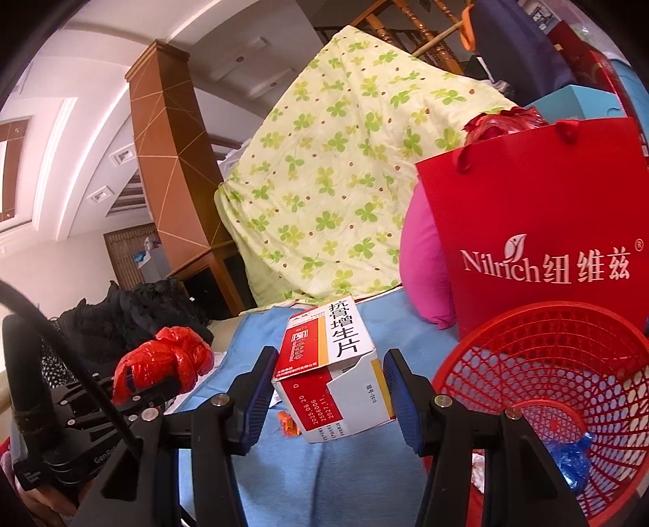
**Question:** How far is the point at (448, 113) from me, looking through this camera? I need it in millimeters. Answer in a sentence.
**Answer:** The point at (448, 113) appears at a camera distance of 476 mm.

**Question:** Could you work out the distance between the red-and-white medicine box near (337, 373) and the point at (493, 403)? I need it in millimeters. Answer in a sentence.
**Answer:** As the crow flies, the red-and-white medicine box near (337, 373) to the point at (493, 403) is 253 mm.

